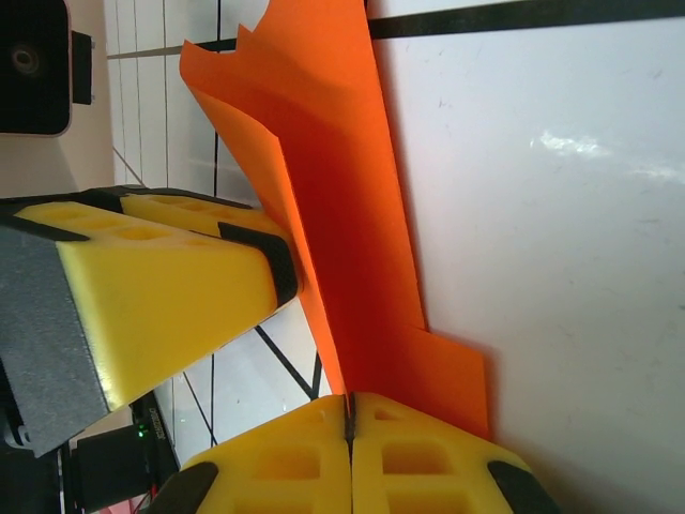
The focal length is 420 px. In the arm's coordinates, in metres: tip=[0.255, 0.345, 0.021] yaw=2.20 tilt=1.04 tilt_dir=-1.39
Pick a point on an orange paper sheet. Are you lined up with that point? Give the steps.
Orange paper sheet: pixel (293, 101)
Spot straight below the gripper: (387, 406)
Gap right in the image ~ -0.029 m
Gap up in the image ~ 0.076 m
Image right, in the arm's axes = (cos(yaw), sin(yaw)) = (cos(2.20), sin(2.20)) = (-0.589, 0.808)
Image up, in the arm's axes = (-sin(yaw), cos(yaw)) = (-0.808, -0.589)
Move = gap right * image right + gap up * image up = -0.029 * (-0.589, 0.808) + 0.076 * (-0.808, -0.589) = (-0.044, -0.068) m
Goal = tip + move = (0.255, 0.345) + (-0.044, -0.068) = (0.211, 0.277) m
Length of the move = sqrt((-0.044)**2 + (-0.068)**2) = 0.081 m
Lined up (within 0.02 m)? 0.081 >= 0.02, so no
